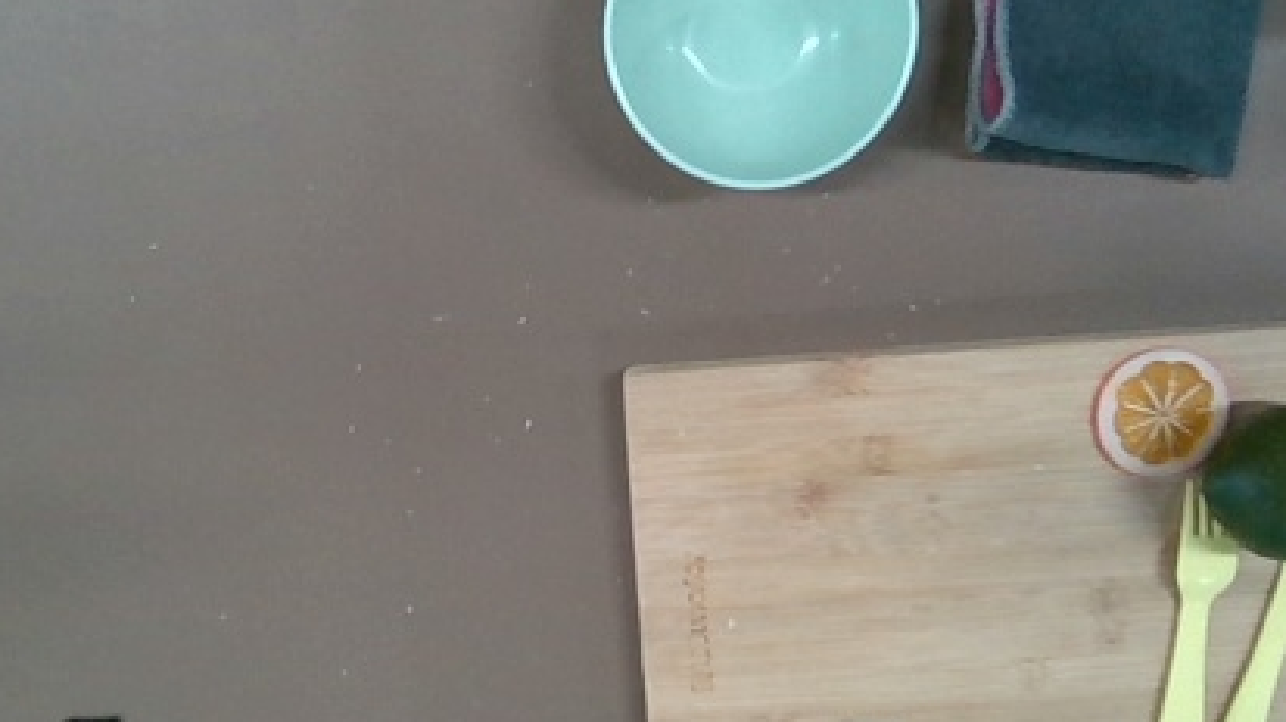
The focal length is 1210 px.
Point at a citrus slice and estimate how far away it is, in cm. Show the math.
Position in the image: (1166, 403)
Edge pixels: (1094, 412), (1225, 412)
Apparent size = 1225 - 1094 = 131 px
Actual size ≈ 5.6 cm
Depth = focal length * actual size / apparent size = 1210 * 5.6 / 131 = 51.7 cm
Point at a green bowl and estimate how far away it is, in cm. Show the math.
Position in the image: (764, 7)
Edge pixels: (605, 29), (917, 29)
Apparent size = 917 - 605 = 312 px
Actual size ≈ 11.9 cm
Depth = focal length * actual size / apparent size = 1210 * 11.9 / 312 = 46.2 cm
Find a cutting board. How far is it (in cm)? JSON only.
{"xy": [901, 543], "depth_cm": 53.8}
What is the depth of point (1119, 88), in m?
0.48
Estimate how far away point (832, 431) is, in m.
0.53
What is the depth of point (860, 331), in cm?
53.3
